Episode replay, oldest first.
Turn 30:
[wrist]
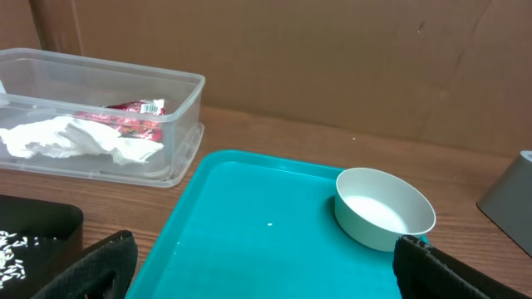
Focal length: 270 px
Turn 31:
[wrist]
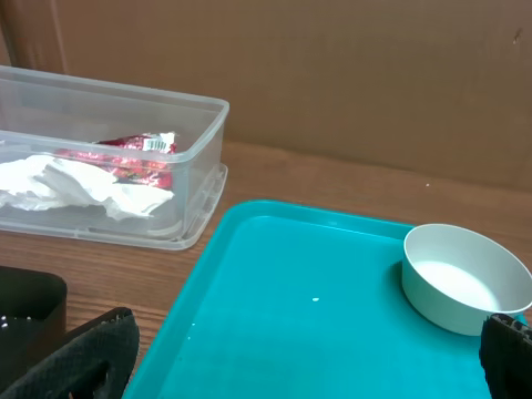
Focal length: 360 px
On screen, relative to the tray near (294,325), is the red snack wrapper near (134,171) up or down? up
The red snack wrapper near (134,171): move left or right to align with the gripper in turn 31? right
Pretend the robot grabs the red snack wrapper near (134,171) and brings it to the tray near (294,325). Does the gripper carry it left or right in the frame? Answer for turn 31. right
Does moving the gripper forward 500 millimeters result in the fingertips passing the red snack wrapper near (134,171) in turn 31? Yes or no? yes
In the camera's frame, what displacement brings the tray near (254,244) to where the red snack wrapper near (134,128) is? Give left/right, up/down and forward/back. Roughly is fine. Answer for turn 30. 143 millimeters left; 130 millimeters up; 21 millimeters forward
